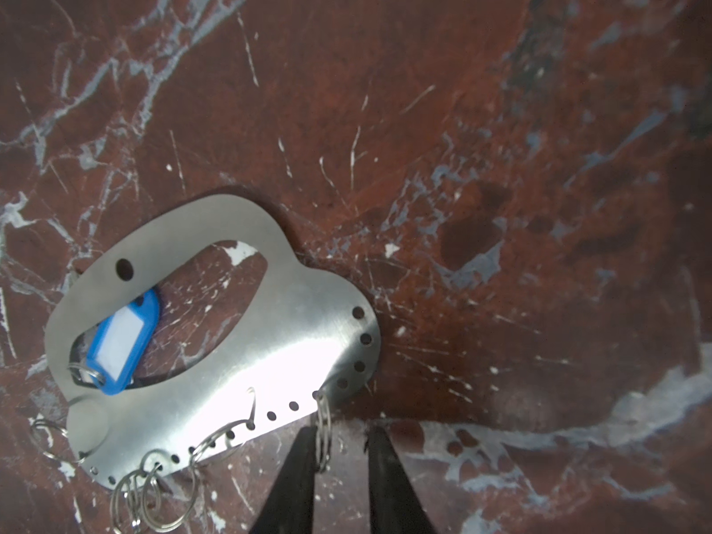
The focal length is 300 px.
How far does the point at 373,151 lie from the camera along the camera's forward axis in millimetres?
91

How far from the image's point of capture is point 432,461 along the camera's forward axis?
0.10 m

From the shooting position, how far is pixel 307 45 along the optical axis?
3.52 inches

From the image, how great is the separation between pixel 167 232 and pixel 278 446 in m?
0.09

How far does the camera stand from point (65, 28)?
101 mm

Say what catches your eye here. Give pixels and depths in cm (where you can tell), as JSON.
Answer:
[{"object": "counter", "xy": [476, 138], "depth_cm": 8.6}, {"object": "blue-tagged key", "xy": [120, 343], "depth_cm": 11.5}, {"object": "keyring", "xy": [291, 332]}]

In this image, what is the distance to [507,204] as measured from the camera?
0.288 ft

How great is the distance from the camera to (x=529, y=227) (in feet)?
0.29

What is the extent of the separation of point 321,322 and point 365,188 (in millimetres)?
43

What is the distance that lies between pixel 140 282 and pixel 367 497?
114 millimetres

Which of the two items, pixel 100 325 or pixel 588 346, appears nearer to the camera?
pixel 588 346

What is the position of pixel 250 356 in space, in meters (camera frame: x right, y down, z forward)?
(-0.039, 0.030, 0.107)

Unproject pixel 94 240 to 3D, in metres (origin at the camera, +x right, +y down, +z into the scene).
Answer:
(-0.104, -0.010, 0.113)

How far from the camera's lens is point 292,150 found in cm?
9.5

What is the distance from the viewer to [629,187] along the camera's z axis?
8.3 cm

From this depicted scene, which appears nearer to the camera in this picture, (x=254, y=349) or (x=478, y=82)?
(x=478, y=82)

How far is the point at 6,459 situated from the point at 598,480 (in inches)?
10.25

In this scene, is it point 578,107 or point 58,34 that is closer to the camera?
point 578,107
